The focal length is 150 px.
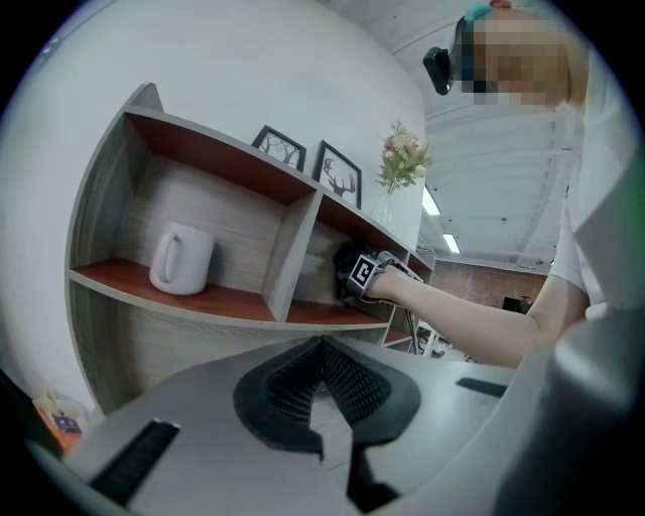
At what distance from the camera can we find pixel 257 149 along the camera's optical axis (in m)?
0.16

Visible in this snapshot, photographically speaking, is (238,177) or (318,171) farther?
(318,171)

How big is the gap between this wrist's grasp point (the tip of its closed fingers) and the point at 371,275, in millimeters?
163

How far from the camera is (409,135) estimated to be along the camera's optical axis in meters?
0.30

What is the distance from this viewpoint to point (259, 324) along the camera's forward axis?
7.61 inches

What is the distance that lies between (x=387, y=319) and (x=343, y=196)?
0.35 meters

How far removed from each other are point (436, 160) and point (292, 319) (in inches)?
99.17

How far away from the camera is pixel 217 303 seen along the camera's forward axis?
0.19 meters

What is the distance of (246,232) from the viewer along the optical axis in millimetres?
283

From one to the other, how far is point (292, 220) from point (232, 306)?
17.5cm

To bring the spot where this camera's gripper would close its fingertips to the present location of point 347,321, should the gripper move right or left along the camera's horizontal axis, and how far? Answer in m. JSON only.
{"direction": "right", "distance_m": 0.044}

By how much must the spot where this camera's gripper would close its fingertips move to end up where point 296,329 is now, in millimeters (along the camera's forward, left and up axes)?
(117, 50, -59)

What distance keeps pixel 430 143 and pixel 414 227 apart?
169.9 centimetres

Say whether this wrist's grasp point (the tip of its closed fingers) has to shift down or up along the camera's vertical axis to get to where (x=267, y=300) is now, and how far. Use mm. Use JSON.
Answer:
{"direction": "down", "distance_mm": 25}

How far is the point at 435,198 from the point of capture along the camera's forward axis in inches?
89.55

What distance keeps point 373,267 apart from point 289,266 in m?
0.14

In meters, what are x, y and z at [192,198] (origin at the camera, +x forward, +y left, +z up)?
(0.217, 0.238, 0.111)

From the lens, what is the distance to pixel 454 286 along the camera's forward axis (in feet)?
11.96

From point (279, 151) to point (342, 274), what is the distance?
0.980ft

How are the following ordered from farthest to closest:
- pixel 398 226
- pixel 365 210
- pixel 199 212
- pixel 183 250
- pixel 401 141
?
pixel 398 226, pixel 365 210, pixel 401 141, pixel 199 212, pixel 183 250

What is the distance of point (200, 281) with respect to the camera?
0.598 ft

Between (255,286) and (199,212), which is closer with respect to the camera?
(199,212)

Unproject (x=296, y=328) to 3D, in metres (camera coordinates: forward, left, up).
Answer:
(0.226, 0.042, -0.110)

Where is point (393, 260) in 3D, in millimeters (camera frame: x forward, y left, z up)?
(301, -147, -5)

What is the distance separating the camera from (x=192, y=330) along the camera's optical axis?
23.9 cm

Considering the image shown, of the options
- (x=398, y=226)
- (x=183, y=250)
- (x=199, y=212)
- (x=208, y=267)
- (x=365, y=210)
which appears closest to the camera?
(x=183, y=250)

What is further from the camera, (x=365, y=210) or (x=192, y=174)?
(x=365, y=210)
